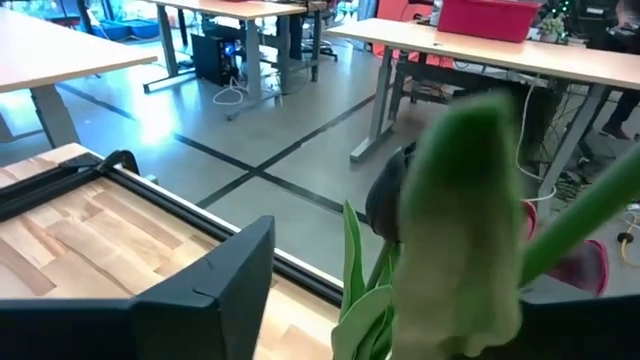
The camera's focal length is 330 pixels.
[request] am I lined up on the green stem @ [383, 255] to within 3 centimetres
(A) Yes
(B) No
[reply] B
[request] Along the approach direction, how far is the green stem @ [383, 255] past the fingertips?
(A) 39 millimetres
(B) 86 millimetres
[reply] A
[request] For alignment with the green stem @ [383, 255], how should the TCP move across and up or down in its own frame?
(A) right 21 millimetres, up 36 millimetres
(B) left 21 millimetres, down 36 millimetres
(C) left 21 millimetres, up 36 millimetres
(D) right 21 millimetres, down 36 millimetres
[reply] D
